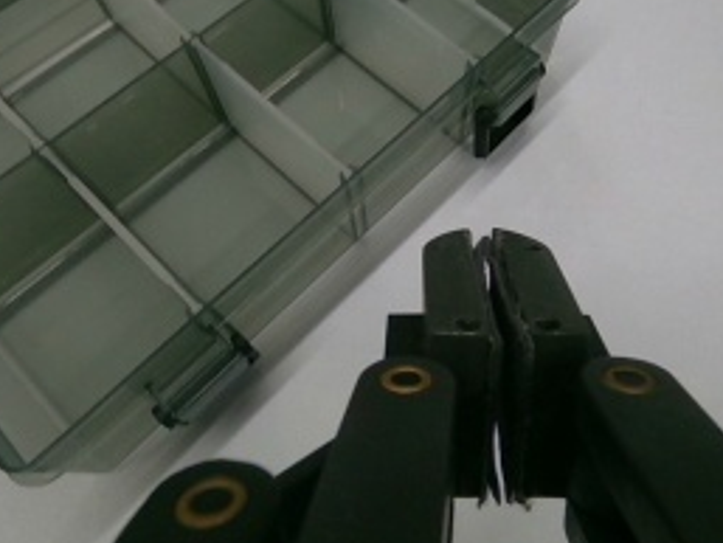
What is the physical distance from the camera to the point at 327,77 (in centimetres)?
21.2

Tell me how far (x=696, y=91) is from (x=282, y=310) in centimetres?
16.2

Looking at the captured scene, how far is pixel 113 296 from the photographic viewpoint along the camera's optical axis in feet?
0.614

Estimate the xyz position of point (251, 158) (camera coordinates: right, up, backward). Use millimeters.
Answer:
(-35, 37, -202)

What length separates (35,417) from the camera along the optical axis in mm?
176

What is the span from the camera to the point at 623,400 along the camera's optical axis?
6.6cm

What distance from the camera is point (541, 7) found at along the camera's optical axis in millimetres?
167

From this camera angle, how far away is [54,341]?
0.183 m

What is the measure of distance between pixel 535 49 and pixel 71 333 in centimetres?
16.1

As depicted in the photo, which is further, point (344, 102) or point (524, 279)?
point (344, 102)

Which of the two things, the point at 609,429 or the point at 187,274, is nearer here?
the point at 609,429

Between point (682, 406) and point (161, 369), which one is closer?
point (682, 406)

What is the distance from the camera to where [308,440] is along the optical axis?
171 mm

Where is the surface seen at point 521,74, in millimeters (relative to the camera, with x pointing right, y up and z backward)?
(47, 58, -173)

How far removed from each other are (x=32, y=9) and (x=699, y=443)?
232 mm

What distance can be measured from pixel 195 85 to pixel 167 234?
0.046 meters

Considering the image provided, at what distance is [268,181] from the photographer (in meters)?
0.199
